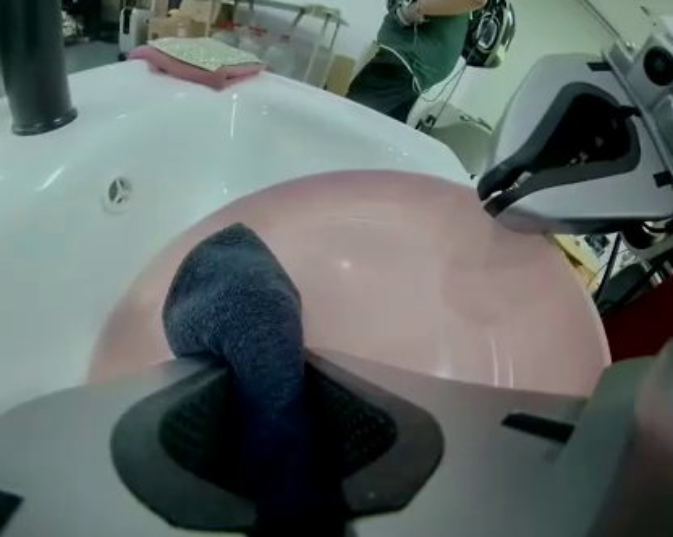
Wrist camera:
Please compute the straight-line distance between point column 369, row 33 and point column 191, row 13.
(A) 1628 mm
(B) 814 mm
A
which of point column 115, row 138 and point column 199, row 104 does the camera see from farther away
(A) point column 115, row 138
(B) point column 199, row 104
B
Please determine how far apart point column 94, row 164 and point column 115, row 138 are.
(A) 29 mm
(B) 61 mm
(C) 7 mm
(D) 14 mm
A
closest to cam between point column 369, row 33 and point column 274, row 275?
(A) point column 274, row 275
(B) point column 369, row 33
A
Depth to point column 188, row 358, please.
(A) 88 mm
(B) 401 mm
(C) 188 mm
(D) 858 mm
A
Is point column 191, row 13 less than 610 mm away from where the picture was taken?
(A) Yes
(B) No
B
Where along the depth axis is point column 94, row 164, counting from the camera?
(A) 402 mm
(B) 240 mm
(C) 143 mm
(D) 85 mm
D
